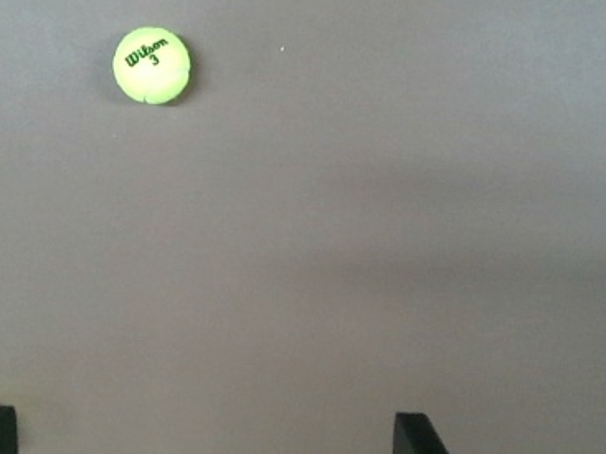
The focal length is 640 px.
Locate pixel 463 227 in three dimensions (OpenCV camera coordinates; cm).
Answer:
(16.1, -0.1, 66.6)

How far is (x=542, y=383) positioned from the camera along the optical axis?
0.712 meters

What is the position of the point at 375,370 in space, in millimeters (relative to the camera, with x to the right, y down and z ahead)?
(75, 151, 690)

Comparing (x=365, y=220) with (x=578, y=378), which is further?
(x=578, y=378)

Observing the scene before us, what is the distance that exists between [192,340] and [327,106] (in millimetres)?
277

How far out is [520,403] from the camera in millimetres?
714

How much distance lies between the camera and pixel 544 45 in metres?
0.636

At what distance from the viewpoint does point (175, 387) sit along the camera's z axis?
673 mm

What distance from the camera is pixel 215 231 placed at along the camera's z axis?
0.642 m

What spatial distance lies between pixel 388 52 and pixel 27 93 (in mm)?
353

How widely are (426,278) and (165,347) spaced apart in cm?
28.0

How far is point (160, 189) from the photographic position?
24.69 inches

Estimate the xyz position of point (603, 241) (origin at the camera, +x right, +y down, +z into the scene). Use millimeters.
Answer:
(307, 15, 685)

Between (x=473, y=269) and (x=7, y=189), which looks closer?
(x=7, y=189)

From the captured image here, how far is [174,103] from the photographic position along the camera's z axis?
61.2cm

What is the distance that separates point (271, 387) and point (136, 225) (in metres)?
0.223

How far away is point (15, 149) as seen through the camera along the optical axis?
23.81 inches

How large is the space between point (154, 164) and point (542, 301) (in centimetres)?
42.5

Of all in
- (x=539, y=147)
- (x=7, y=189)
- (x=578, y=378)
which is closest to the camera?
(x=7, y=189)

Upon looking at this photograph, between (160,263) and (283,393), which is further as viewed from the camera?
(283,393)

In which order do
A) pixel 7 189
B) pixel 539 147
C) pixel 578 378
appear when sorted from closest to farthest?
pixel 7 189 → pixel 539 147 → pixel 578 378

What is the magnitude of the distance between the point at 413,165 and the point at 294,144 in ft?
0.396

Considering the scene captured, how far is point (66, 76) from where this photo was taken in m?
0.596
